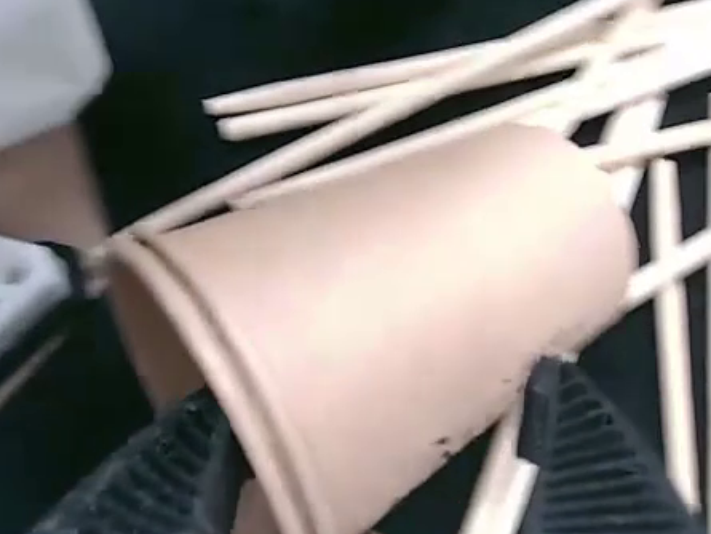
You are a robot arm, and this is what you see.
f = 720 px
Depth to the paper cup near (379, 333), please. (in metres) 0.124 metres.
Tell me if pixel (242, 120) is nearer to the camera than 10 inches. Yes.
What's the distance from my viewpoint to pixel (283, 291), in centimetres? 11.9 centimetres.
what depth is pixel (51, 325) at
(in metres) 0.180 metres.
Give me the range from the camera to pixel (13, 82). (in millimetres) 156 millimetres.
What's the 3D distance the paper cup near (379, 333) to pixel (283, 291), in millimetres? 18 millimetres.
